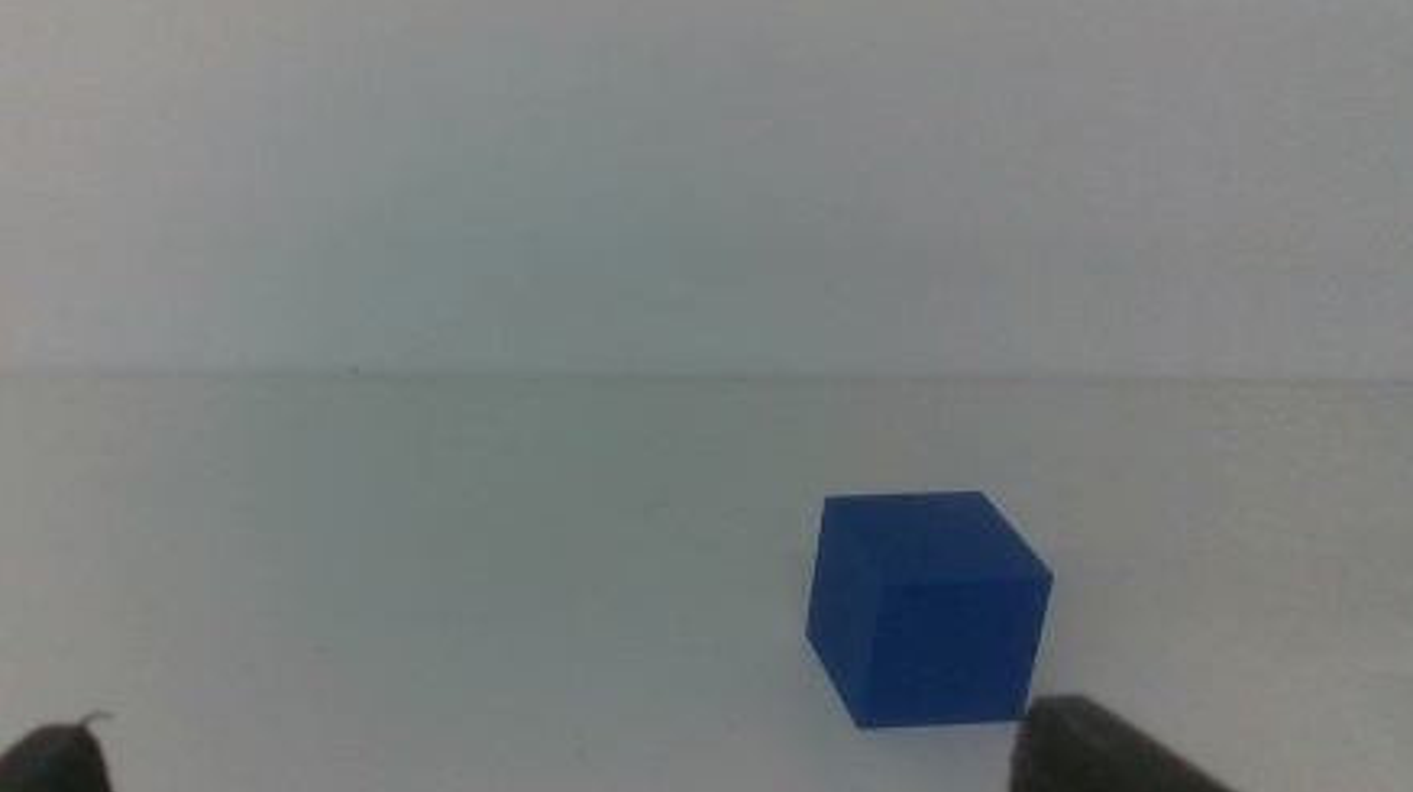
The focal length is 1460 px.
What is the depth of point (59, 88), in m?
0.58
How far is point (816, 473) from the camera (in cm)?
57.4
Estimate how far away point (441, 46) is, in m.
0.58
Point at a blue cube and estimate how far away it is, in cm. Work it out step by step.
Location: (936, 583)
Opposite edges: (809, 609), (1046, 609)
Span in pixels = 1046 - 809 = 237 px
Actual span ≈ 7.0 cm
Distance = focal length × actual span / span in pixels = 1460 × 7.0 / 237 = 43.1 cm
